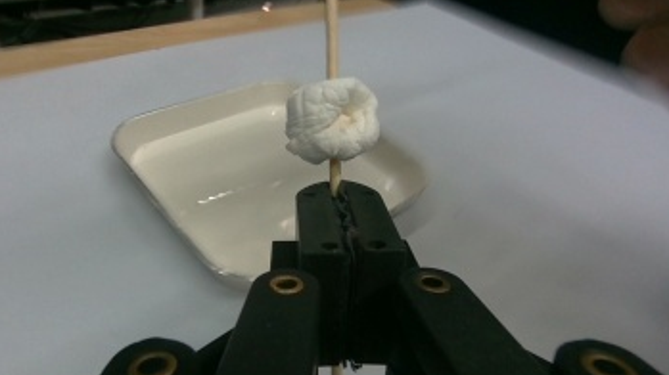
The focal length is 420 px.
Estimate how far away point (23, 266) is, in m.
0.193
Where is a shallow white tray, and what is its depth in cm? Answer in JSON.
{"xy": [215, 167], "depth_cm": 25.9}
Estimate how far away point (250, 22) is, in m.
0.468
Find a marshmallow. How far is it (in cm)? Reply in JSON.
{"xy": [332, 125], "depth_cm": 11.8}
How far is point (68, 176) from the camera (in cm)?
24.0
